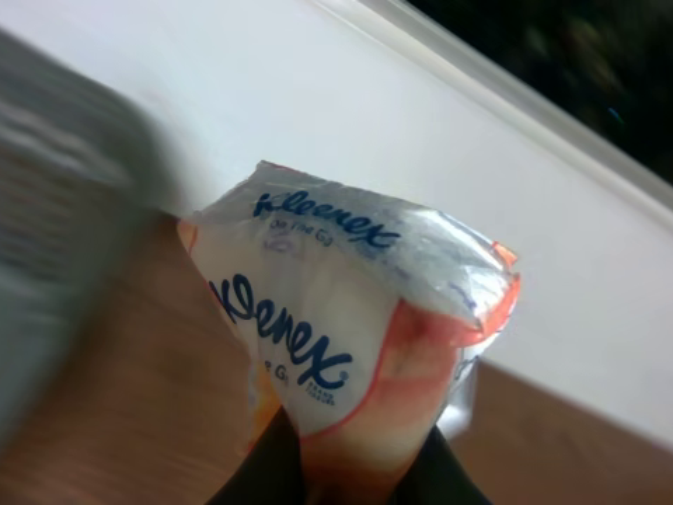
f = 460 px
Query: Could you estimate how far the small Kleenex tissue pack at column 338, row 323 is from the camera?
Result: 0.062 metres.
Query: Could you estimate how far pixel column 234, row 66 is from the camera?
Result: 0.452 metres.
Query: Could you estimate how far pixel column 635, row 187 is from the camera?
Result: 0.486 metres.
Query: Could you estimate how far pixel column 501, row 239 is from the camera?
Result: 0.560 metres.
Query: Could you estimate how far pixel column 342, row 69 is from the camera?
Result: 0.437 metres.
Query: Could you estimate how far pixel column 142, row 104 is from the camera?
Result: 0.502 metres.
